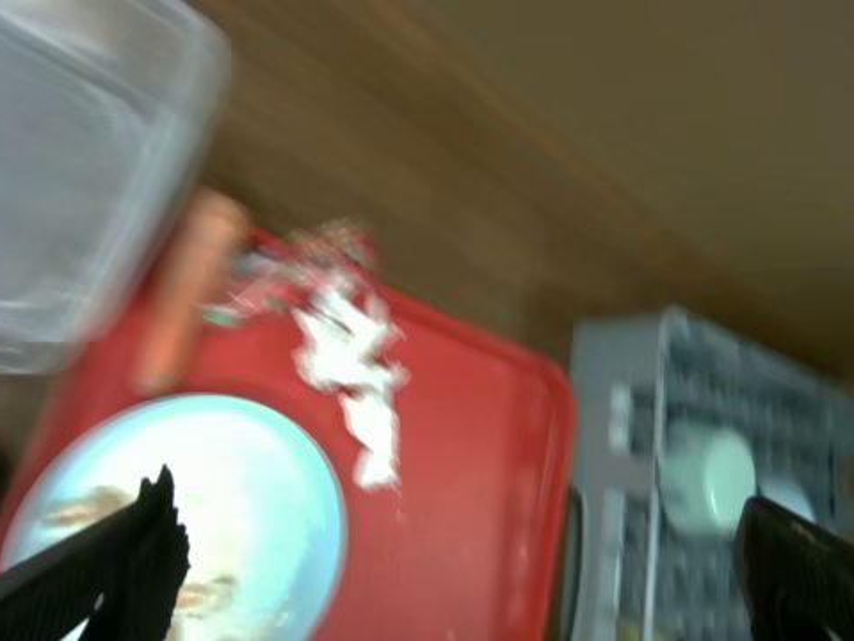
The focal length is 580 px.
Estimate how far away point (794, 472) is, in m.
0.745
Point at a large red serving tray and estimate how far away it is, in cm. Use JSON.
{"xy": [452, 535], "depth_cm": 47.3}
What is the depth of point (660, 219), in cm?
71.8
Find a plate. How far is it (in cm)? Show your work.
Location: (258, 499)
Endpoints: (60, 457), (340, 572)
Span in pixels = sqrt((340 - 60)**2 + (572 - 457)**2) = 303 px
Physical span ~ 18.4 cm
Depth = focal length * physical span / span in pixels = 580 * 18.4 / 303 = 35.2 cm
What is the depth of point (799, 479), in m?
0.738
